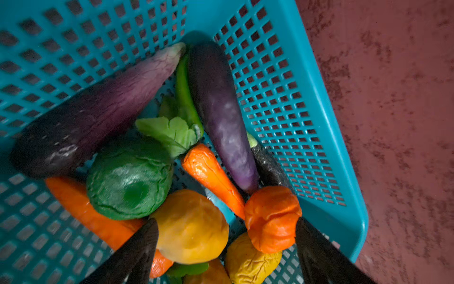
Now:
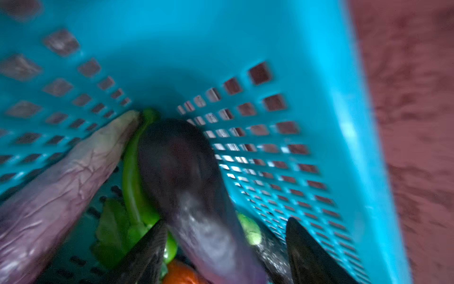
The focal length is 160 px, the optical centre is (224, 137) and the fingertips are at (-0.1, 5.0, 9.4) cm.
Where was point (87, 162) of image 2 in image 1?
[165, 57]
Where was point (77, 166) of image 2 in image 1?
[161, 57]
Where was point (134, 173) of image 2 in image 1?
[184, 78]
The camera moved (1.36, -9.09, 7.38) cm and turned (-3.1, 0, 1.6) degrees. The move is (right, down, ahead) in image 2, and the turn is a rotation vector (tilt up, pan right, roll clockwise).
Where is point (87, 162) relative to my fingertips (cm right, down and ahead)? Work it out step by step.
Same point in image 1: (165, 57)
Lens distortion: small, but non-square pixels can throw off triangulation
Estimated depth ≈ 8.4 cm
Right of the camera = (x - centre x) * depth / focal length = (87 - 224) * 8.4 / 160 = -7.2 cm
Down from the camera = (y - centre y) * depth / focal length = (162 - 137) * 8.4 / 160 = 1.3 cm
Offset = (right, down, depth) - fingertips = (-7.2, 1.3, 8.4) - (-0.1, 5.0, 9.4) = (-7.1, -3.7, -1.0) cm
Would closing now pinch that exact spot? no
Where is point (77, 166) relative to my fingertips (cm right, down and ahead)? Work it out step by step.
Same point in image 1: (161, 57)
Lens distortion: small, but non-square pixels can throw off triangulation
Estimated depth ≈ 8.1 cm
Right of the camera ≈ -7.5 cm
Down from the camera ≈ 1.3 cm
Offset = (right, down, depth) - fingertips = (-7.5, 1.3, 8.1) - (-0.1, 5.0, 9.4) = (-7.4, -3.7, -1.3) cm
Would closing now pinch that exact spot? no
